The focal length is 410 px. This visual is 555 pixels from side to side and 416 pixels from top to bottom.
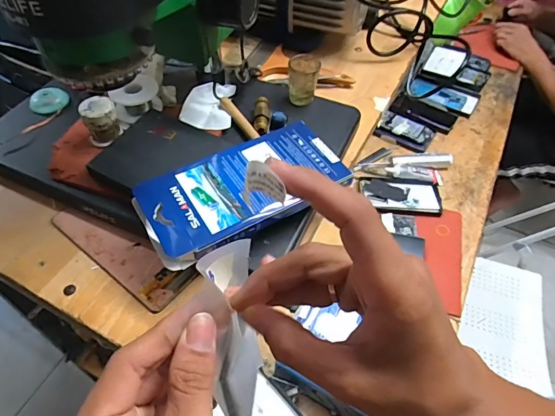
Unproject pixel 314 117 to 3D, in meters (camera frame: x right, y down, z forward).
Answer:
(0.043, -0.107, 0.485)

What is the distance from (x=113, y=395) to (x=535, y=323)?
1.18m

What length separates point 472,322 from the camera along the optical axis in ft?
3.50

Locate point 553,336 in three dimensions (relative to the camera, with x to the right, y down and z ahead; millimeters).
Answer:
(933, 434, 1418)

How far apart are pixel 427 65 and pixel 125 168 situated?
3.514 feet

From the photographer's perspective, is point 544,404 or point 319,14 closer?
point 544,404

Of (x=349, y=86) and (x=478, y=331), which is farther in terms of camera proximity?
(x=478, y=331)

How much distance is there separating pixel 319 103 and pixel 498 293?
0.88 metres

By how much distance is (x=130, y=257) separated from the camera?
0.37 meters

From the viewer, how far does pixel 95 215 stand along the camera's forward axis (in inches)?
15.63

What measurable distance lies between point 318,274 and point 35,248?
298mm

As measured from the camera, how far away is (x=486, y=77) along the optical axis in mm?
1145

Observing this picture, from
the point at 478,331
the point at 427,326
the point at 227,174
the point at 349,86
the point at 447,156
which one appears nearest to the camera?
the point at 427,326

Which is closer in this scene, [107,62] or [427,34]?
[107,62]

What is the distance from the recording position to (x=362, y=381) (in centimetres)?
18.9

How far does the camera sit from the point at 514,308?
1.08 metres

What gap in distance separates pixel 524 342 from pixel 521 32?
0.84m

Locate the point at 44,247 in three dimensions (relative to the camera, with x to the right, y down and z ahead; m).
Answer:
(-0.221, 0.038, 0.377)

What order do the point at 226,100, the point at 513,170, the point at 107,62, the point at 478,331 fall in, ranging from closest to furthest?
the point at 107,62
the point at 226,100
the point at 478,331
the point at 513,170

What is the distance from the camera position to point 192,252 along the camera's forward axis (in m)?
0.32

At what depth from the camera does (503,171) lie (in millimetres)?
1348

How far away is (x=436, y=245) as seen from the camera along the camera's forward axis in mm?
851

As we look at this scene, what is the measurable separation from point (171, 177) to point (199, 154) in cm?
5.6
